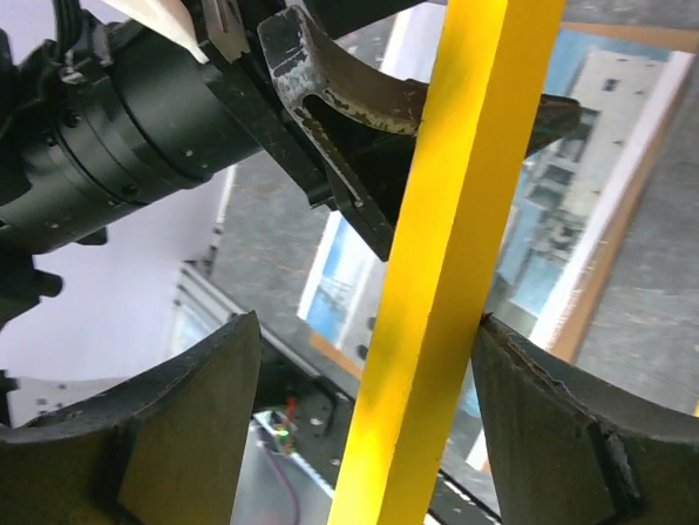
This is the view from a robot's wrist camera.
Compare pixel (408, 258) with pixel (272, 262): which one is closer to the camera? pixel (408, 258)
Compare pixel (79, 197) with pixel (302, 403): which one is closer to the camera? pixel (79, 197)
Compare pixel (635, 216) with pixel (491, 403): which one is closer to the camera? pixel (491, 403)
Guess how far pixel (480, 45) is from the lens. around 116 mm
